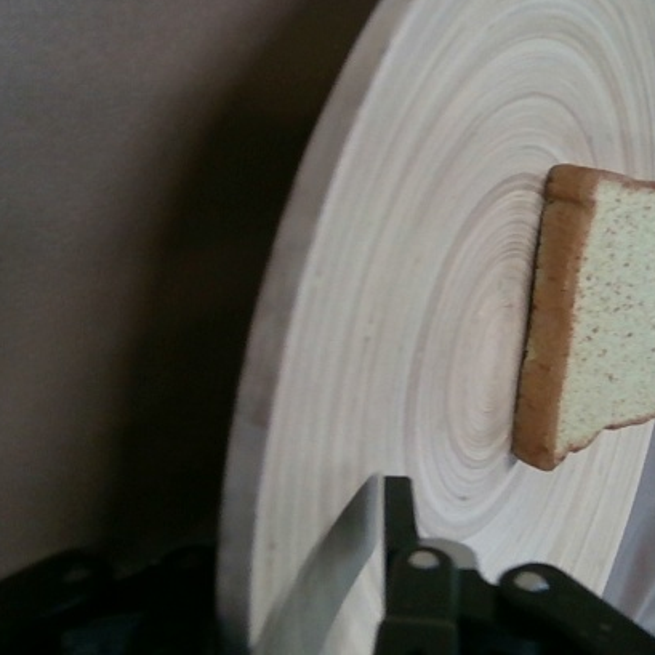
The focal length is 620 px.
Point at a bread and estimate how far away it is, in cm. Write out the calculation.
Pixel: (633, 311)
Endpoints: (610, 429), (643, 181)
Apparent size = sqrt((643 - 610)^2 + (429 - 181)^2) = 250 px
Real size: about 10.0 cm
Depth = focal length * real size / apparent size = 620 * 10.0 / 250 = 24.8 cm
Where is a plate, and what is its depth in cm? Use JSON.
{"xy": [433, 255], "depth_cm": 16.0}
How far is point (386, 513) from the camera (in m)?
0.14
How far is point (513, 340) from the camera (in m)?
0.22
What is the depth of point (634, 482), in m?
0.32
